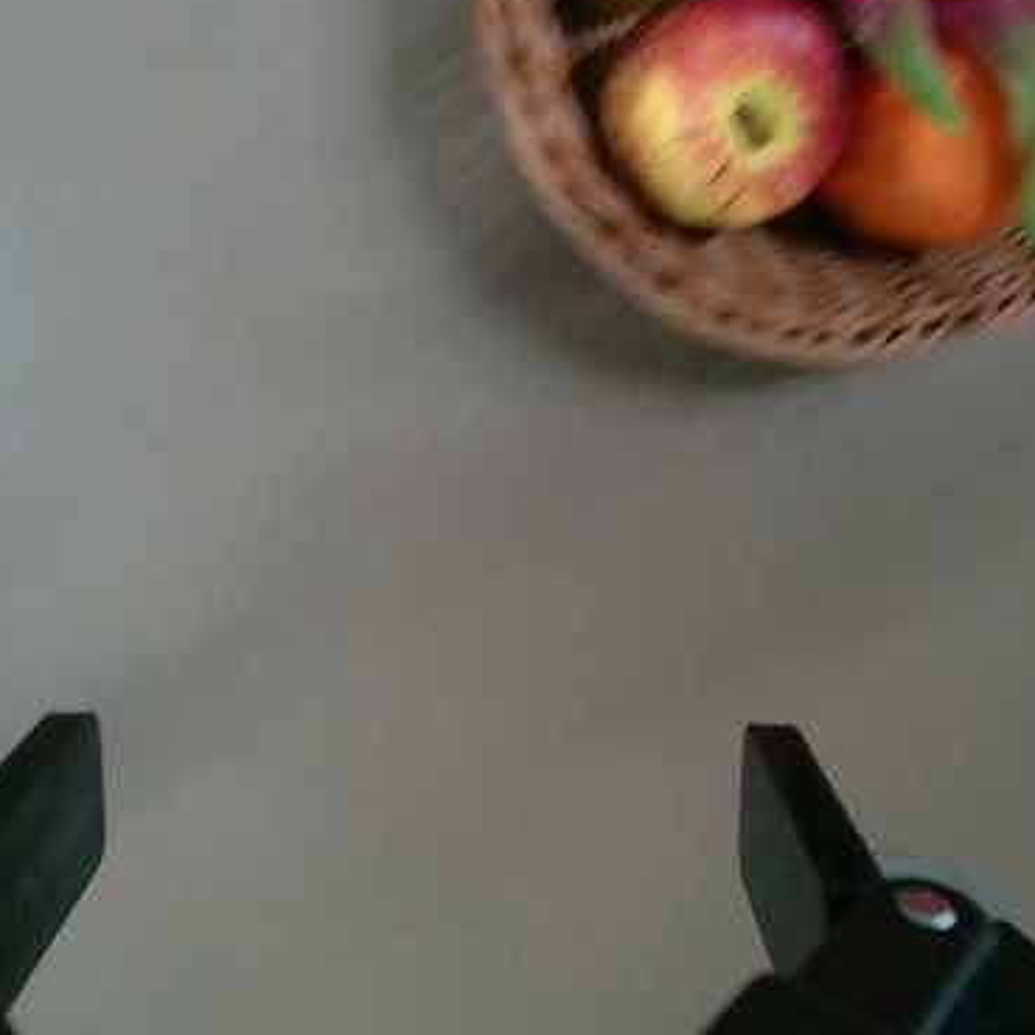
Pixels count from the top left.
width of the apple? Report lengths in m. I'd say 0.072 meters.
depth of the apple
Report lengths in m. That's 0.311 meters.
